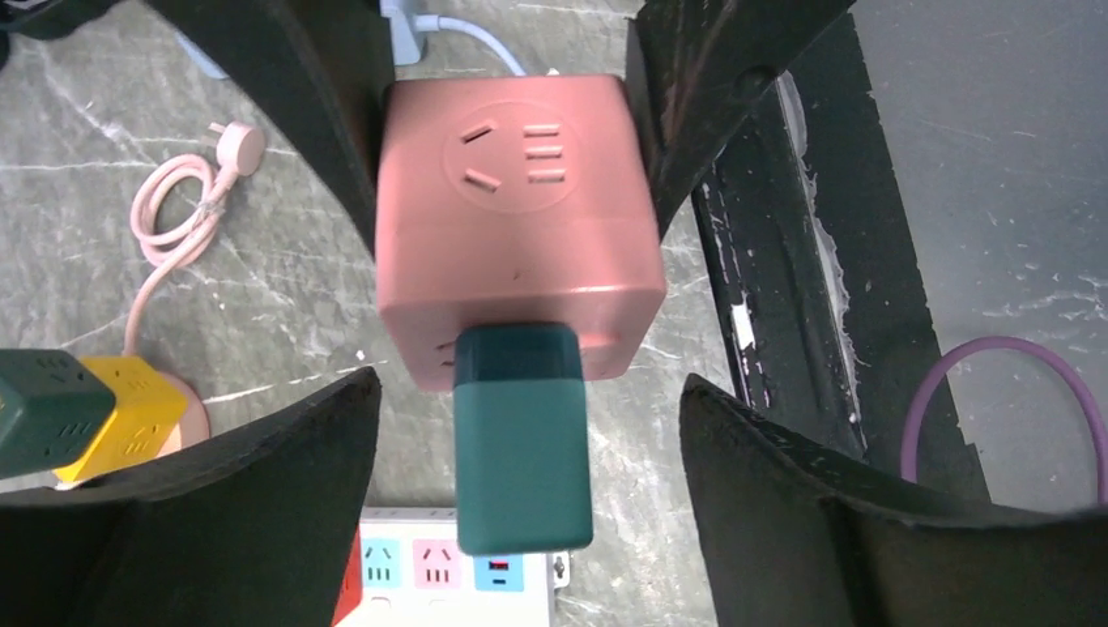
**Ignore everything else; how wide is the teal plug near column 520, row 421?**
2.5cm.

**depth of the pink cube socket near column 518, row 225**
11.7cm.

